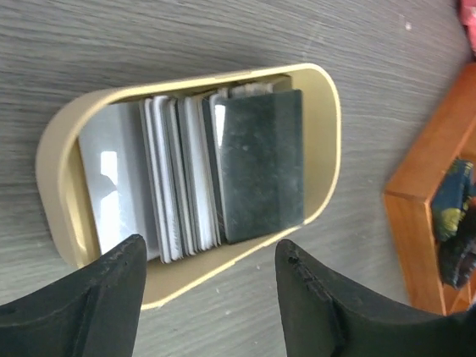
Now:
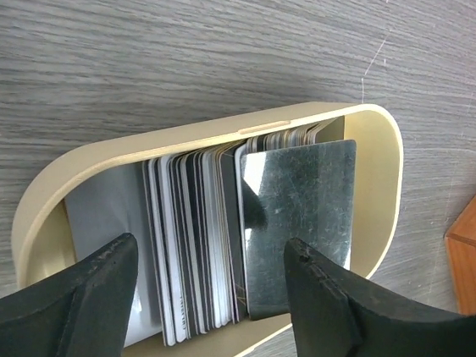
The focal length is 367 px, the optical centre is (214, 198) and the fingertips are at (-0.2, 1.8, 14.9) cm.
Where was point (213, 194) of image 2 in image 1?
[195, 132]
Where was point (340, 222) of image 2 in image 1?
[294, 157]
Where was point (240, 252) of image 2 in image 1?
[217, 183]
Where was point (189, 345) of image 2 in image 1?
[181, 263]
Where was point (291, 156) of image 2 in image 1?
[254, 103]
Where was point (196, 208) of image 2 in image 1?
[183, 144]
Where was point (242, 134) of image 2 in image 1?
[216, 79]
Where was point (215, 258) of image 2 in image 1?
[198, 188]
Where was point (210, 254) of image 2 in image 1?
[195, 183]
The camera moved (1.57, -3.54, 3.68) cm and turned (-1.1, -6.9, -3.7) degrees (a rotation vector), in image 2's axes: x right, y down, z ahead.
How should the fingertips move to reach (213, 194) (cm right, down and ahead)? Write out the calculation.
Same point in image 1: (195, 132)
Lens distortion: small
Corrected for the turn = (195, 132) rotated by (1.1, 6.9, 3.7) degrees = (244, 125)
Disparity in y = 125 - 194 = -69 px
Pixels from centre = 125 - 198 = -73 px
Depth = (focal length × move down - pixels from centre × move ahead) / disparity = (367 × (-3.54) - (-73) × 3.68) / (-69) = (-1299.18 - (-268.64)) / (-69) = -1030.54 / (-69) = 14.9 cm
Right of the camera = (x - centre x) × depth / focal length = (213 - 214) × 14.9 / 367 = 0.0 cm
Down from the camera = (y - centre y) × depth / focal length = (194 - 198) × 14.9 / 367 = -0.2 cm
Offset = (right, down, depth) - fingertips = (0.0, -0.2, 14.9) - (-0.2, 1.8, 14.9) = (0.2, -2.0, 0.0) cm
Between the fingers? maybe
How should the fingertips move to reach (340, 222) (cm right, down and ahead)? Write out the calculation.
Same point in image 1: (294, 157)
Lens distortion: small
Corrected for the turn = (294, 157) rotated by (1.1, 6.9, 3.7) degrees = (345, 155)
Disparity in y = 155 - 222 = -67 px
Pixels from centre = 155 - 198 = -43 px
Depth = (focal length × move down - pixels from centre × move ahead) / disparity = (367 × (-3.54) - (-43) × 3.68) / (-67) = (-1299.18 - (-158.24)) / (-67) = -1140.94 / (-67) = 17.0 cm
Right of the camera = (x - centre x) × depth / focal length = (340 - 214) × 17.0 / 367 = 5.8 cm
Down from the camera = (y - centre y) × depth / focal length = (222 - 198) × 17.0 / 367 = 1.1 cm
Offset = (right, down, depth) - fingertips = (5.8, 1.1, 17.0) - (-0.2, 1.8, 14.9) = (6.0, -0.7, 2.1) cm
Between the fingers? no
